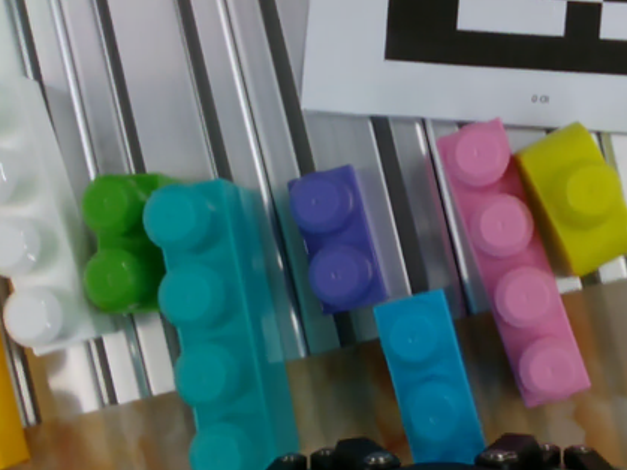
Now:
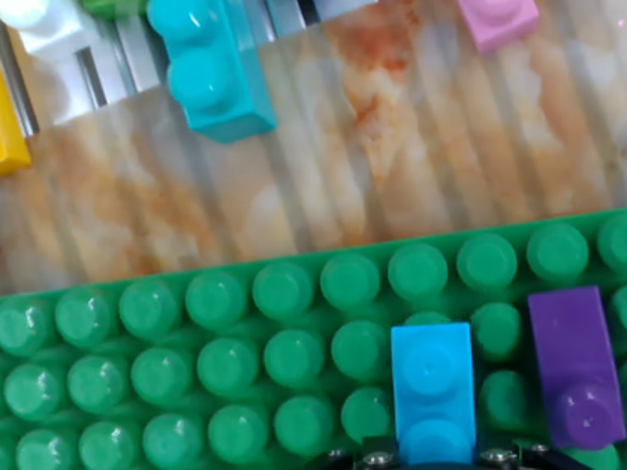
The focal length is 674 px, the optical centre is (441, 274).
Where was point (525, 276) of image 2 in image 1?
out of view
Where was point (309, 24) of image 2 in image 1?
[344, 345]
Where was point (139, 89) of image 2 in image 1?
[154, 391]
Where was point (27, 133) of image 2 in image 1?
[28, 423]
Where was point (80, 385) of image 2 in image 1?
out of view
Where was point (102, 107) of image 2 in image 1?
[112, 405]
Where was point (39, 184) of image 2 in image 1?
out of view
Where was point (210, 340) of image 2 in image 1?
out of view
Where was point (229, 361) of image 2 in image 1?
out of view
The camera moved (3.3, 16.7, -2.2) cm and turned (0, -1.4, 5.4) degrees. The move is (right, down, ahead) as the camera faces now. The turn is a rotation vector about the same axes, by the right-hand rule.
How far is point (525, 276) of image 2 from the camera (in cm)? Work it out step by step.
In image 1: out of view, so can't triangulate
Depth ≈ 31.4 cm
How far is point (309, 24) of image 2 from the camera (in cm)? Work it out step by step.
In image 1: (344, 345)
Lens distortion: small
Corrected for the turn = (344, 345) rotated by (0, 1.4, -5.4) degrees = (368, 353)
Parallax in y = 353 − 24 = 329 px
Pixels from centre = 353 − 274 = 79 px
Depth = (focal length × move down − pixels from centre × move ahead) ÷ parallax = (674 × 16.7 − 79 × (-2.2)) ÷ 329 = (11255.8 − (-173.8)) ÷ 329 = 11429.6 ÷ 329 = 34.7 cm
